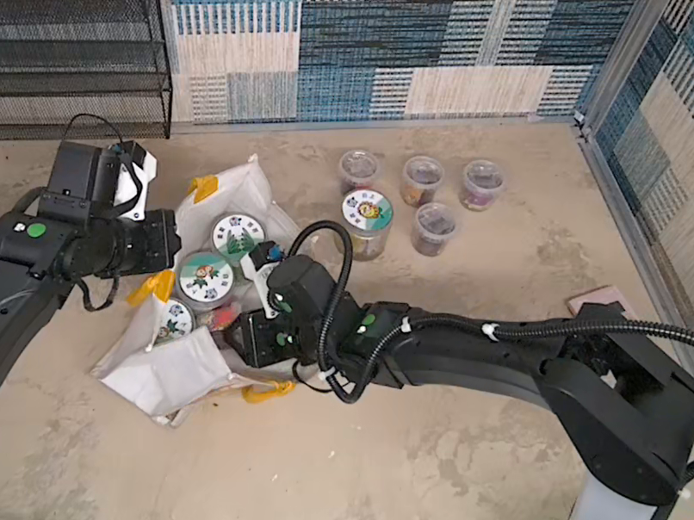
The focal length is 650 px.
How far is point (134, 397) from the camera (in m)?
0.892
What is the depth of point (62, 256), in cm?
54.7
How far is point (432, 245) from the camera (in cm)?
102.0
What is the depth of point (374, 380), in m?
0.667
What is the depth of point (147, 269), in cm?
70.3
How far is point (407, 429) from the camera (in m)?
0.878
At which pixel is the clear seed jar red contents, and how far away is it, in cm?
(423, 171), 108.6 cm
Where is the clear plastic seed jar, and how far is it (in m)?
(361, 165), 1.101 m
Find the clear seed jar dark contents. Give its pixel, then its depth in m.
(482, 179), 1.076 m
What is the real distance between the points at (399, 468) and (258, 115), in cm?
67.5
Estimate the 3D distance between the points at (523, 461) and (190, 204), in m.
0.545
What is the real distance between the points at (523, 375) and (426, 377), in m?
0.116
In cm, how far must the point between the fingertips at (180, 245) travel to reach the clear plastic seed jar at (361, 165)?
41.9
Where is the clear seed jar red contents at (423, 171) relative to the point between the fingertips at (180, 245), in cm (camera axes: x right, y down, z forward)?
37.1, -9.9, 28.5
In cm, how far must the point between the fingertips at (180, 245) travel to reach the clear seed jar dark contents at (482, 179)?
54.8
